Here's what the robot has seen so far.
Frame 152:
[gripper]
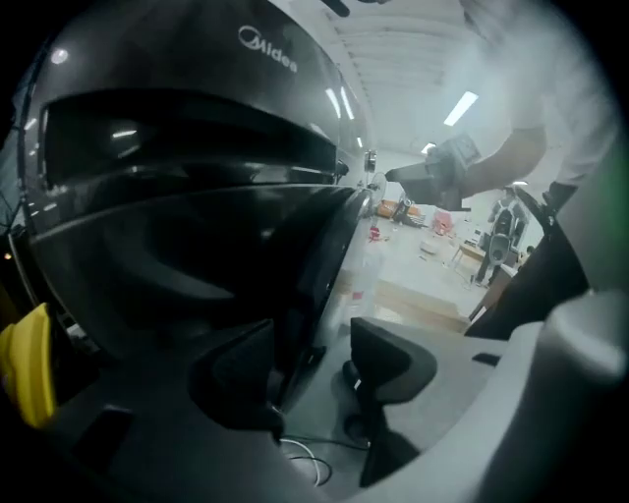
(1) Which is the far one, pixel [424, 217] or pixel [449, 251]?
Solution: Pixel [424, 217]
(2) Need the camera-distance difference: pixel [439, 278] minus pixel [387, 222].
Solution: Approximately -282cm
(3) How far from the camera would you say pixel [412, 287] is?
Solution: Approximately 162cm
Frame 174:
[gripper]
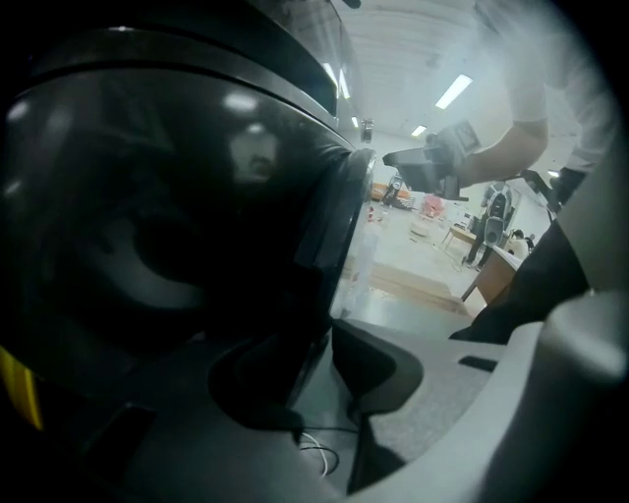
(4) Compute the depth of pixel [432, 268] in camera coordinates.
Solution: Approximately 183cm
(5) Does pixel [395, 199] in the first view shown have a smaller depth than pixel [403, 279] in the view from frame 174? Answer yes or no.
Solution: No
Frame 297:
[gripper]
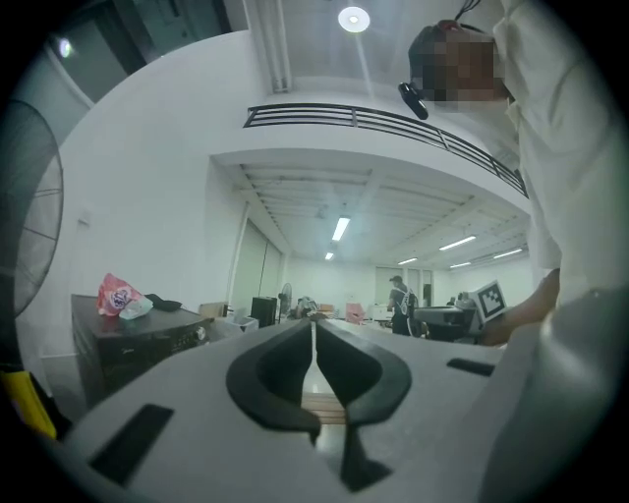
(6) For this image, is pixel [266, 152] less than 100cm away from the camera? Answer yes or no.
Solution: No
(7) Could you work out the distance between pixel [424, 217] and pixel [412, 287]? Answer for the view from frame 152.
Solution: Approximately 473cm
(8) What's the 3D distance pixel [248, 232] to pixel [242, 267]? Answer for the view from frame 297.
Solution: Approximately 77cm
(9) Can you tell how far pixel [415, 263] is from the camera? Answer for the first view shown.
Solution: Approximately 232cm
